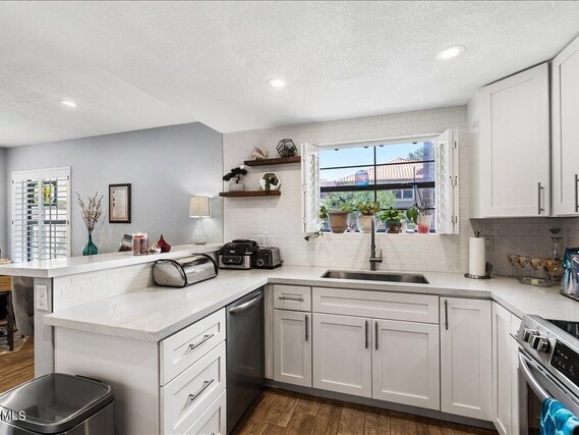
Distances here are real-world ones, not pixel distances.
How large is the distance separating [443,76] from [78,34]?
2.23 meters

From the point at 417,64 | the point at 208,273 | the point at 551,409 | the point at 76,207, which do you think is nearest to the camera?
the point at 551,409

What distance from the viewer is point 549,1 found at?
1.40 meters

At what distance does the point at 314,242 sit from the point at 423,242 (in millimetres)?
978

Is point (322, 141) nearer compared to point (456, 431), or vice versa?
point (456, 431)

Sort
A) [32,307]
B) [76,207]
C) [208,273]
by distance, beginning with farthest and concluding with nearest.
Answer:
[76,207] → [208,273] → [32,307]

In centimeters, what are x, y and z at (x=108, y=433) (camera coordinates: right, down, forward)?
(-74, 89, 120)

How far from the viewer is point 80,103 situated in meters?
2.93

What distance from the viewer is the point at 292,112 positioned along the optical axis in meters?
2.73

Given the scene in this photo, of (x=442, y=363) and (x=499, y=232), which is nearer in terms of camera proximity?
(x=442, y=363)

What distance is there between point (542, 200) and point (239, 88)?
2158mm

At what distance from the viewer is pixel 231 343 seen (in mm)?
1850

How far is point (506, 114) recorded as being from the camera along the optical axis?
6.92 feet

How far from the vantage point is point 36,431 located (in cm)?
102

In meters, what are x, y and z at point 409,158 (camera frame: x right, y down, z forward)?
(1.12, -0.55, 2.87)

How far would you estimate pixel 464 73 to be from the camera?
81.0 inches

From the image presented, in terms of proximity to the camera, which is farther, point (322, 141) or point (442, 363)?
point (322, 141)

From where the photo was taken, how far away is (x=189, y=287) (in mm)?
2079

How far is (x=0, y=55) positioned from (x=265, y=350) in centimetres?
289

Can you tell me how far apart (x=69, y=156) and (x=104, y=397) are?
4264 mm

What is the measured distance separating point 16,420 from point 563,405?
75.6 inches

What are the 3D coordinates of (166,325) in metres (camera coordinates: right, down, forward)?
(-0.54, 0.47, 1.28)

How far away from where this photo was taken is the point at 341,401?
2301mm
